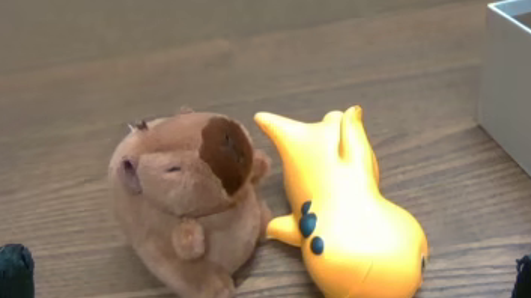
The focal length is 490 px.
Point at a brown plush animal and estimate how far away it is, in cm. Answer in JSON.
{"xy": [188, 166], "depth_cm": 24.6}
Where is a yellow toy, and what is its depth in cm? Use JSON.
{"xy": [355, 232], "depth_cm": 23.8}
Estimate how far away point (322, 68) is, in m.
0.509
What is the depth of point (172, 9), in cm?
59.3
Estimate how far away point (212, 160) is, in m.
0.249
